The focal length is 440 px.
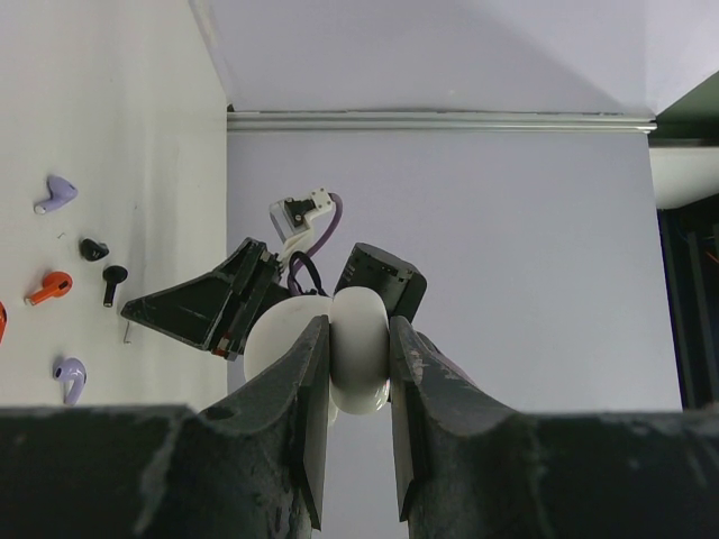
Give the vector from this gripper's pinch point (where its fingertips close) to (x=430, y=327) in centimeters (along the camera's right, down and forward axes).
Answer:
(13.1, 9.8, 72.6)

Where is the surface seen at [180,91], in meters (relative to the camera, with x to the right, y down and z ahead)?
(-0.236, -0.225, 0.551)

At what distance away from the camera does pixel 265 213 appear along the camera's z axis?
0.875 m

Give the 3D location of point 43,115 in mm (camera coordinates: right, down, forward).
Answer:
(-201, -95, 269)

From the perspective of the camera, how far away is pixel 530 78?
0.831 m

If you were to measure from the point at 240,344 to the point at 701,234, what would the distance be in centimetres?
243.2

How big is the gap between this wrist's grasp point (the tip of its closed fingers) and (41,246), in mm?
228

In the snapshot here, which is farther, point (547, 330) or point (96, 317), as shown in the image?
point (547, 330)

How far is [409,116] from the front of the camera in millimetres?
910

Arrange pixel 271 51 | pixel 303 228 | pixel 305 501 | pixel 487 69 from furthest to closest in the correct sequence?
1. pixel 487 69
2. pixel 271 51
3. pixel 303 228
4. pixel 305 501

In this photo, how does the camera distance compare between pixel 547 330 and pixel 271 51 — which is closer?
pixel 271 51

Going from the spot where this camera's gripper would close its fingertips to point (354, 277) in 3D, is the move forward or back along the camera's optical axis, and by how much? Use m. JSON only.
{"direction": "forward", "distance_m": 0.214}

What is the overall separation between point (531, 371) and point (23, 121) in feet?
2.885

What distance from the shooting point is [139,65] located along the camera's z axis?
422 millimetres

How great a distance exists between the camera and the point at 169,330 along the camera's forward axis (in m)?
0.355

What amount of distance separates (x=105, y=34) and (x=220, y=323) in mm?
254

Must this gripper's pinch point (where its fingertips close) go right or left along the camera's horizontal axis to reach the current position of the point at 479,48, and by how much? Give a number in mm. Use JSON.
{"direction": "right", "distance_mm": 196}

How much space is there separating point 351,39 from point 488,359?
64.0 centimetres

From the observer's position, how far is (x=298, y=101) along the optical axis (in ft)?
2.834

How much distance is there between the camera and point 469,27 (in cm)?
69.6

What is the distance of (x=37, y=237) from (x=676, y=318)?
2566 mm

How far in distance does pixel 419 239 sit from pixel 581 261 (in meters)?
0.352

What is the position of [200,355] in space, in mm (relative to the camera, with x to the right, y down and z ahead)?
(-230, 121, 606)

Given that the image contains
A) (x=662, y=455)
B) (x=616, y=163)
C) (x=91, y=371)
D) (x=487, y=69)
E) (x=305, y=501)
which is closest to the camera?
(x=662, y=455)

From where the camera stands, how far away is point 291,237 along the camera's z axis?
1.308ft

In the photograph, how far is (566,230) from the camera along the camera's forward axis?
93.3 centimetres
